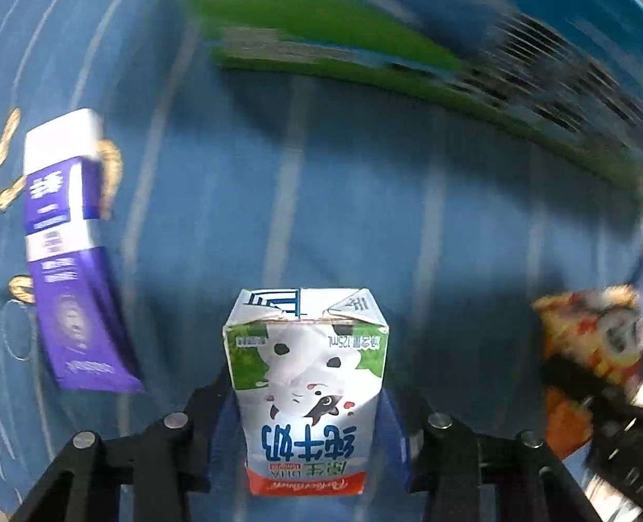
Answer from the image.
<question>depth from camera for the spot at (498, 229)
(in centimetres) No need to be exact.</question>
<answer>about 19 cm</answer>
<question>depth from camera for the spot at (539, 254)
(in centimetres) No need to be exact.</question>
<answer>about 20 cm</answer>
<question>depth from camera for the spot at (180, 403)
(in centimetres) No need to be exact.</question>
<answer>about 19 cm</answer>
<question>depth from camera for the milk carton seen at (306, 393)
(in centimetres) No need to be exact.</question>
<answer>about 9 cm</answer>
<question>depth from camera for the blue striped blanket seen at (304, 213)
(in centimetres) No need to be exact.</question>
<answer>about 18 cm</answer>
<question>depth from camera for the spot at (428, 330)
(in centimetres) No need to be exact.</question>
<answer>about 19 cm</answer>
